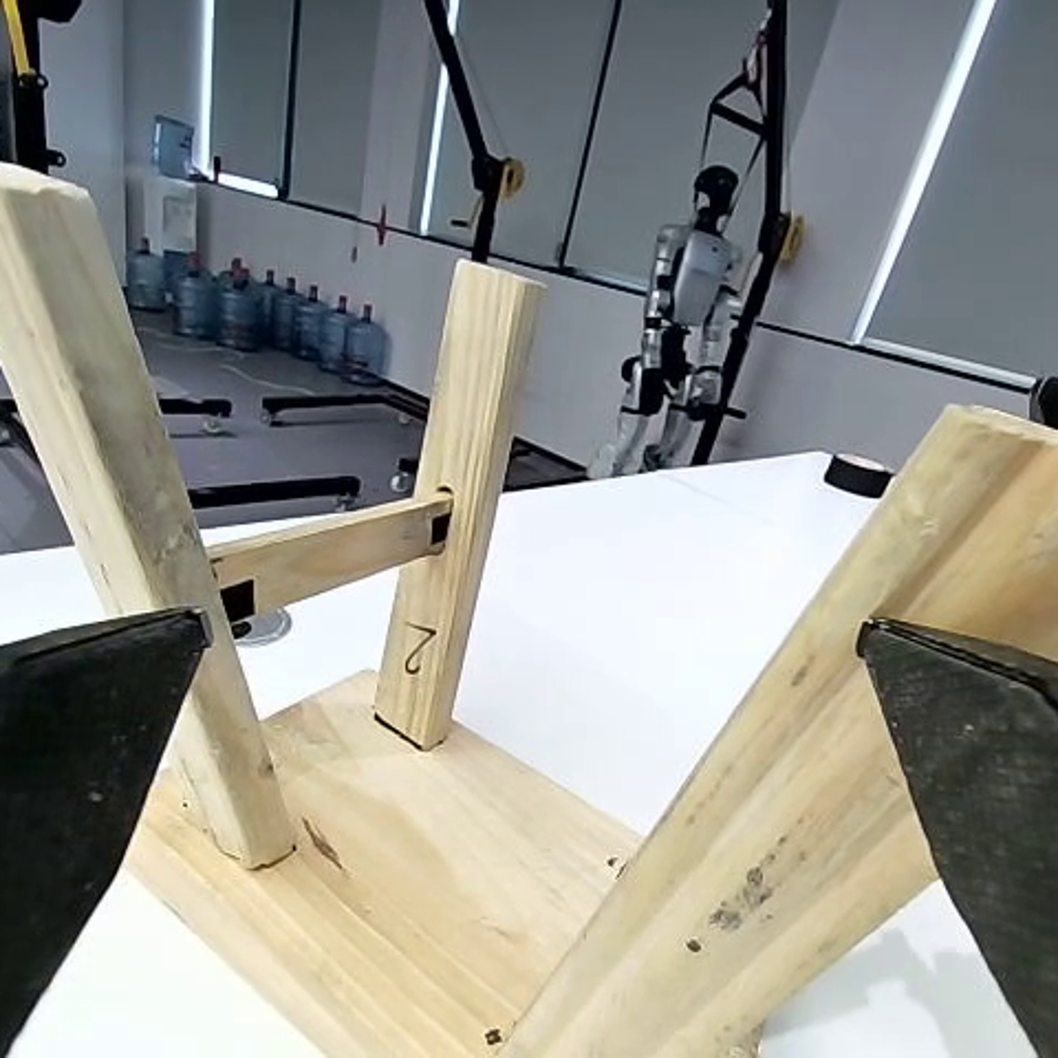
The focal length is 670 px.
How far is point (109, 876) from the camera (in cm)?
7.8
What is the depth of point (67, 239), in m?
0.132
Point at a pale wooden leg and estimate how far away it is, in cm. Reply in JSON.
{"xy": [25, 230], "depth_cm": 12.5}
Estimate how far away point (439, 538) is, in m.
0.275
